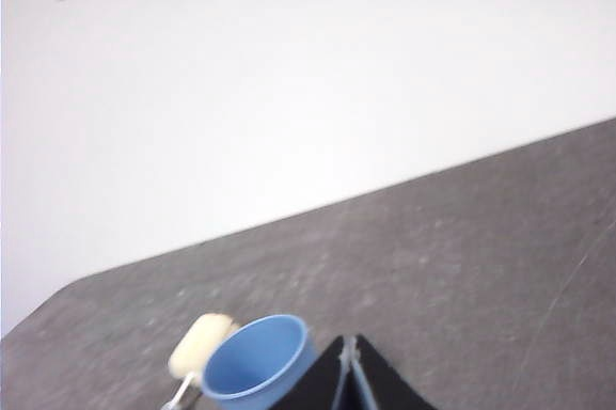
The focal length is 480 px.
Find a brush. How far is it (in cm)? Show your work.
Position in the image: (193, 358)
Opposite edges: (167, 366), (198, 387)
Size in the image = sqrt((198 - 167)^2 + (387 - 366)^2) = 37 px
Actual size ≈ 4.1 cm
Distance = focal length * actual size / size in the image = 480 * 4.1 / 37 = 53.2 cm
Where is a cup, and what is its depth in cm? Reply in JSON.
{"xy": [254, 368], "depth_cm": 38.0}
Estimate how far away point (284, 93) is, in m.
0.757
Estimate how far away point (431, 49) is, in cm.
68.9
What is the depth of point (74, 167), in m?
0.888
